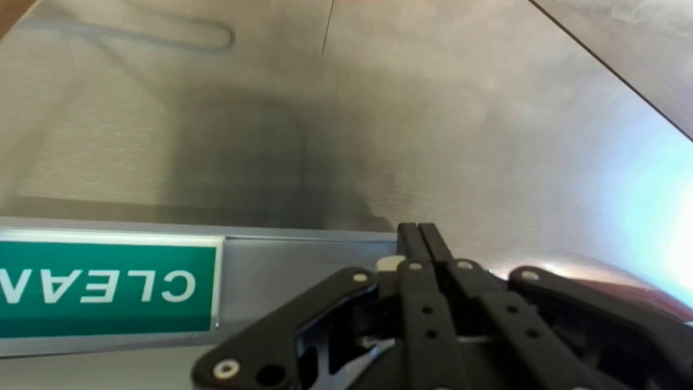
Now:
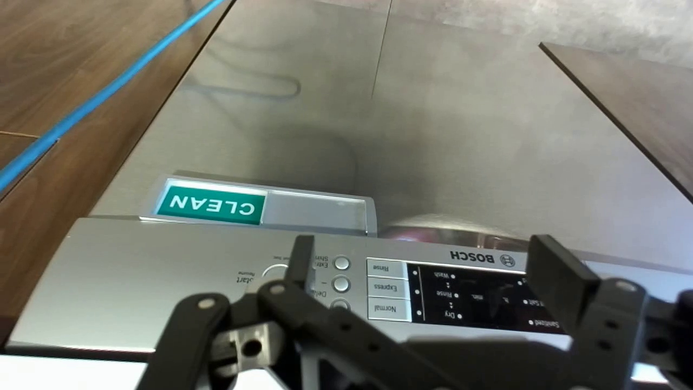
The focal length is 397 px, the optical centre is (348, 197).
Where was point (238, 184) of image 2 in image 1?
[154, 227]
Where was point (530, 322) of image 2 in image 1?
out of view
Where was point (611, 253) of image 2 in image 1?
out of view
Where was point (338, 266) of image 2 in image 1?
out of view
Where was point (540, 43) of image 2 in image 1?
out of view
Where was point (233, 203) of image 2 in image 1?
[145, 276]
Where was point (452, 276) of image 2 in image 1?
out of view
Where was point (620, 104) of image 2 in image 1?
[632, 70]
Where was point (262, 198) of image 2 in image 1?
[210, 254]
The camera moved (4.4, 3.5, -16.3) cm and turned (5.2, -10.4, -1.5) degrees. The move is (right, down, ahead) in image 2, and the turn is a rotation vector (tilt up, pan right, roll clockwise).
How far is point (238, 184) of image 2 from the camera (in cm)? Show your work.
Same point in image 1: (154, 227)
Lens distortion: small
With the camera's turn undone = (154, 227) rotated by (-5.2, 10.4, 1.5) degrees = (234, 256)
Shift in y = 256 − 184 = 72 px
Pixels from centre = 256 − 197 = 59 px
Depth = (focal length × move down − pixels from centre × move ahead) / shift = (397 × 3.5 − 59 × (-16.3)) / 72 = (1389.5 − (-961.7)) / 72 = 2351.2 / 72 = 32.7 cm
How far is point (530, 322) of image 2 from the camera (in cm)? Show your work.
Same point in image 1: out of view, so can't triangulate
Estimated depth ≈ 27.3 cm
